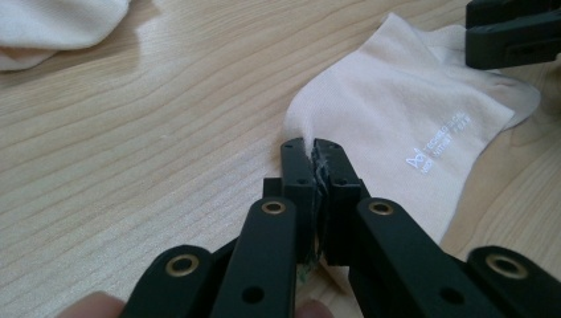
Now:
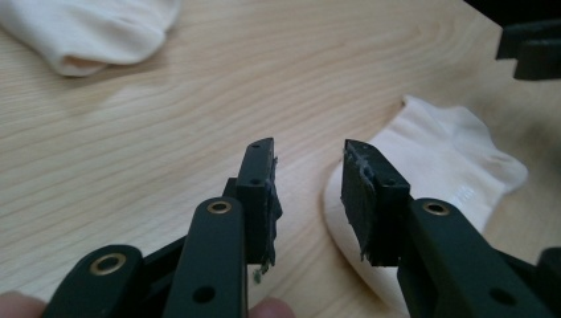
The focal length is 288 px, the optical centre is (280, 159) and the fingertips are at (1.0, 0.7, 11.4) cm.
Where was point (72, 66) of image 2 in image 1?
[5, 58]
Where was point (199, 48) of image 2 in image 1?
[178, 18]
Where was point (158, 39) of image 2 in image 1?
[118, 10]
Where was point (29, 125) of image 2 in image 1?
out of view
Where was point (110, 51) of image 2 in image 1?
[54, 32]
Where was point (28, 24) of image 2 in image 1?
out of view
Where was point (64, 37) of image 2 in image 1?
out of view
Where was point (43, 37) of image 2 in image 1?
out of view
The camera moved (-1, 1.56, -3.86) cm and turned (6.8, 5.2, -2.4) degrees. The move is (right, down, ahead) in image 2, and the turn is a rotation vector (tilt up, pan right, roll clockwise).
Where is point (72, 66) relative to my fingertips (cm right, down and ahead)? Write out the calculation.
Match in image 1: (5, 58)
Lens distortion: small
With the camera's turn undone = (5, 58) rotated by (-6.8, -5.2, 2.4) degrees = (-33, 75)
Parallax in x = -33 - 72 = -105 px
Pixels from centre = -33 - 280 = -313 px
Depth = (focal length * move right - pixels from centre * move ahead) / parallax = (288 * (-1) - (-313) * (-3.86)) / (-105) = (-288 - 1208.18) / (-105) = -1496.18 / (-105) = 14.2 cm
Right of the camera: about -10.4 cm
Down from the camera: about -4.6 cm
Offset = (right, down, depth) - fingertips = (-10.4, -4.6, 14.2) - (1.0, 0.7, 11.4) = (-11.4, -5.3, 2.8) cm
Between the fingers? no
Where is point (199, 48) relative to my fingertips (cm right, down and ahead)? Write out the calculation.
Match in image 1: (178, 18)
Lens distortion: small
With the camera's turn undone = (178, 18) rotated by (-6.8, -5.2, 2.4) degrees = (159, 50)
Parallax in x = 159 - 199 = -40 px
Pixels from centre = 159 - 280 = -121 px
Depth = (focal length * move right - pixels from centre * move ahead) / parallax = (288 * (-1) - (-121) * (-3.86)) / (-40) = (-288 - 467.06) / (-40) = -755.06 / (-40) = 18.9 cm
Right of the camera = (x - centre x) * depth / focal length = (199 - 280) * 18.9 / 288 = -5.3 cm
Down from the camera = (y - centre y) * depth / focal length = (48 - 159) * 18.9 / 288 = -7.3 cm
Offset = (right, down, depth) - fingertips = (-5.3, -7.3, 18.9) - (1.0, 0.7, 11.4) = (-6.3, -8.0, 7.5) cm
Between the fingers? no
